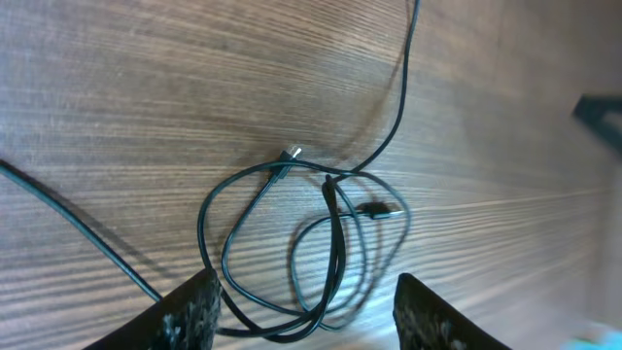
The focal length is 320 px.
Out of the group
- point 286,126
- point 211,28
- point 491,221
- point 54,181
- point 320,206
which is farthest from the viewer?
point 491,221

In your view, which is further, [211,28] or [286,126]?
[286,126]

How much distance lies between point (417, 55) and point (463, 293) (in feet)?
0.83

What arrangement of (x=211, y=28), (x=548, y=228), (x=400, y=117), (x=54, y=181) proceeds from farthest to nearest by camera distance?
1. (x=548, y=228)
2. (x=400, y=117)
3. (x=211, y=28)
4. (x=54, y=181)

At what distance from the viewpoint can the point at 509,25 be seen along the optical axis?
1.085ft

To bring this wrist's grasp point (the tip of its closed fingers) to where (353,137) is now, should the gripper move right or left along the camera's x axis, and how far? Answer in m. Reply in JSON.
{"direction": "right", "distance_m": 0.032}

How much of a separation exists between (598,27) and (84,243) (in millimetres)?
661

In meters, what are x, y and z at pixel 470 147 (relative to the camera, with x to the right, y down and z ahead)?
(0.161, -0.029, 0.317)

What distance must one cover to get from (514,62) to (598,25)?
0.24 meters

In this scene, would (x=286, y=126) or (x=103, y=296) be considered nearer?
(x=103, y=296)

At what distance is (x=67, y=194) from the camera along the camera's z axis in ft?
0.48

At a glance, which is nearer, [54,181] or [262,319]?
[54,181]

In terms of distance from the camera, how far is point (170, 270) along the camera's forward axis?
17.4cm

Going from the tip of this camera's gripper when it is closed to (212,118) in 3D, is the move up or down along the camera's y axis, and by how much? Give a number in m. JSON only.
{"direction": "up", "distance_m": 0.066}

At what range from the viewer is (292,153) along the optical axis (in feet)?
0.68

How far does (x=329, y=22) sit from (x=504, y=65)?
231 mm

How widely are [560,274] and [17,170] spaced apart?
649 mm

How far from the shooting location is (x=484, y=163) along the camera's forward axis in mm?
334

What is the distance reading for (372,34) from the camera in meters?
0.23

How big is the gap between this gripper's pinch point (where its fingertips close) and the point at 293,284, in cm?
13.1

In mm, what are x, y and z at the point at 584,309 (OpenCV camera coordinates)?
(501, 245, 573)

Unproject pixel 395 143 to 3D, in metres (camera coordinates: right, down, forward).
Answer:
(0.068, -0.027, 0.257)

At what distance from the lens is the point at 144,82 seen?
157 mm

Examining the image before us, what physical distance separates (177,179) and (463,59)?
272 millimetres

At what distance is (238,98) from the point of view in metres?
0.18

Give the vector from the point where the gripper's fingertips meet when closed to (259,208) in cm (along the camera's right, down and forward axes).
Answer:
(-3.2, -1.3, 10.4)

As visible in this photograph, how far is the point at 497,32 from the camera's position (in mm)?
320
